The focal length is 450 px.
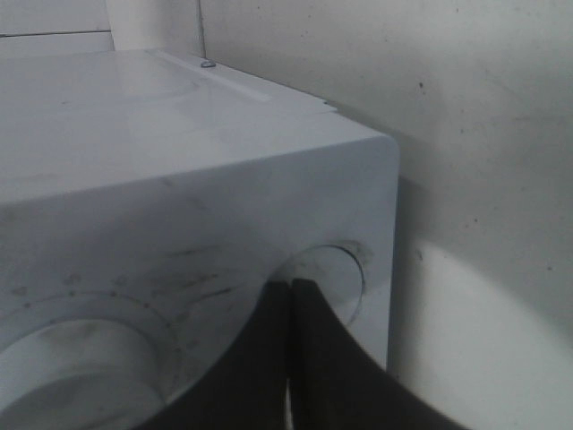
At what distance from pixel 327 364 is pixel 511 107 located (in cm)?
7.9

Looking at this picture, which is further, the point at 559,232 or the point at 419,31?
the point at 419,31

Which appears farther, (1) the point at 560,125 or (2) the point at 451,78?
(2) the point at 451,78

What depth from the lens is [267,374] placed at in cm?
7.4

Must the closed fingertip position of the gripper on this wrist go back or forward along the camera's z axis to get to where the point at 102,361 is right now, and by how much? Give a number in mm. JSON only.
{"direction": "back", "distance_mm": 29}

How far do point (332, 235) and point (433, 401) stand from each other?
8.5 centimetres

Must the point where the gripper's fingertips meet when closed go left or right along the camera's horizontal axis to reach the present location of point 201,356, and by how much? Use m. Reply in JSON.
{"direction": "left", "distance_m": 0.022}

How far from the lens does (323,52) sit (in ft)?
0.616

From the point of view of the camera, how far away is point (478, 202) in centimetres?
12.7

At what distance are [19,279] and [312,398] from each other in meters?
0.064

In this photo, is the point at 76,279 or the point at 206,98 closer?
the point at 76,279

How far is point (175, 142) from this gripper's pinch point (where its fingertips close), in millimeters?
55

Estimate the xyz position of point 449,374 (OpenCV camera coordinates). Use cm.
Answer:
(5.6, 6.0, 15.3)

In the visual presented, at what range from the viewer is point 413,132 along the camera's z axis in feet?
0.481

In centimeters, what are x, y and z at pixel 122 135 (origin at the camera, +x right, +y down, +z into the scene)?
(-4.6, -1.7, 12.6)

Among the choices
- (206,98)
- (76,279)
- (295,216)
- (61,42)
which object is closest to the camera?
(76,279)

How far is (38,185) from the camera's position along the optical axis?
0.095m

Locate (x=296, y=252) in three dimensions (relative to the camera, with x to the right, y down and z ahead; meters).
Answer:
(0.003, 0.015, 0.122)

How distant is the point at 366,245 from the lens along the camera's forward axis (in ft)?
0.437

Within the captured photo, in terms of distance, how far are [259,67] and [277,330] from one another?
7.48 inches

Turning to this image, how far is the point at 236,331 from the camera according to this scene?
0.398 ft

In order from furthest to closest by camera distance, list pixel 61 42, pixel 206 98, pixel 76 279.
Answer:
pixel 61 42, pixel 206 98, pixel 76 279

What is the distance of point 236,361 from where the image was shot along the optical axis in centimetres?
7.9

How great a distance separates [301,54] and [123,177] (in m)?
0.130

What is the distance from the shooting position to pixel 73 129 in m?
0.132

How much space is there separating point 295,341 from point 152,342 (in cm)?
3.7

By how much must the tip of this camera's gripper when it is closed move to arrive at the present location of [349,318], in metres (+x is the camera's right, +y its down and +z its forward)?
(0.020, 0.007, 0.020)
